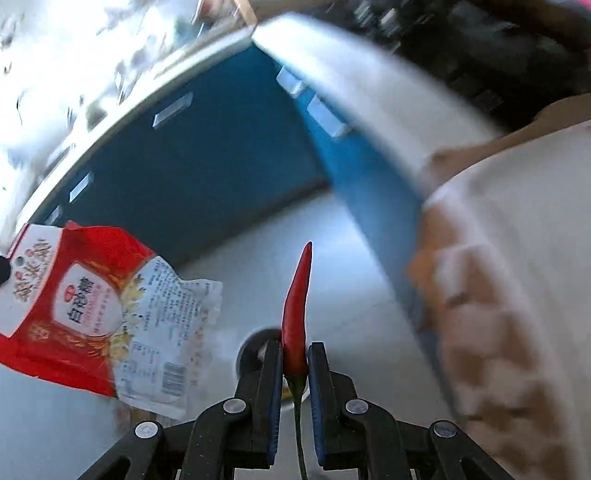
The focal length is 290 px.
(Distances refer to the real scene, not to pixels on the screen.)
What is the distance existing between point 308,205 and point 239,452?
3.830 feet

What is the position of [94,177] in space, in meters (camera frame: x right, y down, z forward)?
(-0.620, -0.213, 0.741)

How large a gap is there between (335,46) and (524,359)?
1.614ft

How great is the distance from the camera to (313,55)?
417 mm

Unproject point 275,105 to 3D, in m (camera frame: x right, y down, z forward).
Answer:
(-0.059, -0.407, 0.819)

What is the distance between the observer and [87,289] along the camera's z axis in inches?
5.83

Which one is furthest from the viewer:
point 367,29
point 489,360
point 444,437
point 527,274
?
point 367,29

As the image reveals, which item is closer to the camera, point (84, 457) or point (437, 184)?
point (437, 184)

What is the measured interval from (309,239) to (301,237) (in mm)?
37

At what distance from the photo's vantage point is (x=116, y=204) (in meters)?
0.856

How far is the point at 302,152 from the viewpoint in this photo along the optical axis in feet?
3.289

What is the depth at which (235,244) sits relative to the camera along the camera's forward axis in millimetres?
1250

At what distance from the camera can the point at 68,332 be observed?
0.438 feet

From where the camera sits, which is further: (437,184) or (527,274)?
(437,184)

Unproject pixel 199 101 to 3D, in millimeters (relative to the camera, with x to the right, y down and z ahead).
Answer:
(-263, -391, 721)

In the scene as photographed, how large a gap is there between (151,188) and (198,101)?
333mm

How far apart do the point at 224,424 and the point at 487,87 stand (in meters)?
0.391

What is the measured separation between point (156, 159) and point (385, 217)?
2.255 ft

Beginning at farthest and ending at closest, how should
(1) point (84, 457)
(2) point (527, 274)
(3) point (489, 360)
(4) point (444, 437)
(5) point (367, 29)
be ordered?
1. (1) point (84, 457)
2. (5) point (367, 29)
3. (3) point (489, 360)
4. (2) point (527, 274)
5. (4) point (444, 437)

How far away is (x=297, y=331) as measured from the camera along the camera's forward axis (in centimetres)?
12.7

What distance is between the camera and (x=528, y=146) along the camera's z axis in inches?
8.03

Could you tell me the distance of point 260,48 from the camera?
657 millimetres

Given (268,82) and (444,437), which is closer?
(444,437)
